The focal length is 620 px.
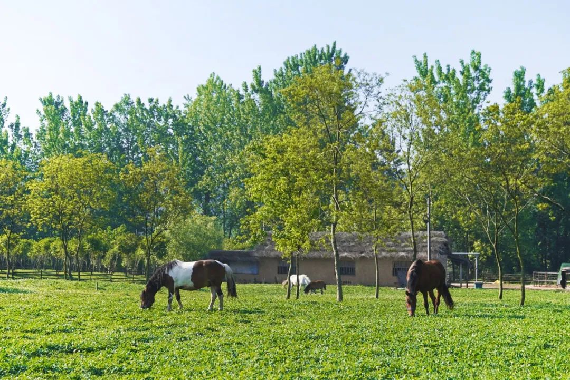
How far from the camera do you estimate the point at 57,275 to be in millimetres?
65625

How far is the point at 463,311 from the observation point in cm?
2505

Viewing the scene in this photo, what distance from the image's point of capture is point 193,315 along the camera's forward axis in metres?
21.8

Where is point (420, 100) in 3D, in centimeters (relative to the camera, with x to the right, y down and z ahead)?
(822, -542, 3778)

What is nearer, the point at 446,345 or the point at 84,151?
the point at 446,345

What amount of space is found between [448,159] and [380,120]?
4.78 meters

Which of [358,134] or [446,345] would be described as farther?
[358,134]

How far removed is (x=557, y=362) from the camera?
13.2m

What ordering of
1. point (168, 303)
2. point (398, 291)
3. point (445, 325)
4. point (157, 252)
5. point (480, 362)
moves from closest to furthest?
point (480, 362) → point (445, 325) → point (168, 303) → point (398, 291) → point (157, 252)

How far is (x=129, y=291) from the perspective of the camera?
40.1 m

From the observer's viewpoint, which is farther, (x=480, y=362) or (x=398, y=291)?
(x=398, y=291)

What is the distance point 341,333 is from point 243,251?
51.0 meters

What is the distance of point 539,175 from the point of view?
114 ft

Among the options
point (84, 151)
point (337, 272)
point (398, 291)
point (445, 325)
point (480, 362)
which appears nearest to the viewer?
point (480, 362)

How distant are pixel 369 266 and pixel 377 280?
22795 mm

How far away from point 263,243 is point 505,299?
32146 millimetres

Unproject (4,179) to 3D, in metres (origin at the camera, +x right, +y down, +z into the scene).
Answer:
(-27.30, -1.03, 60.81)

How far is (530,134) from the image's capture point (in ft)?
96.5

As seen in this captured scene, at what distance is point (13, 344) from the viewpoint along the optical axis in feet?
47.9

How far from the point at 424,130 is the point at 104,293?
21.1m

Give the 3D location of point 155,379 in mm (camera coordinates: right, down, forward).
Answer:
(-2447, 3593, 11852)

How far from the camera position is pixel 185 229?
229 ft

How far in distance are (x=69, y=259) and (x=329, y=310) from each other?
43904mm
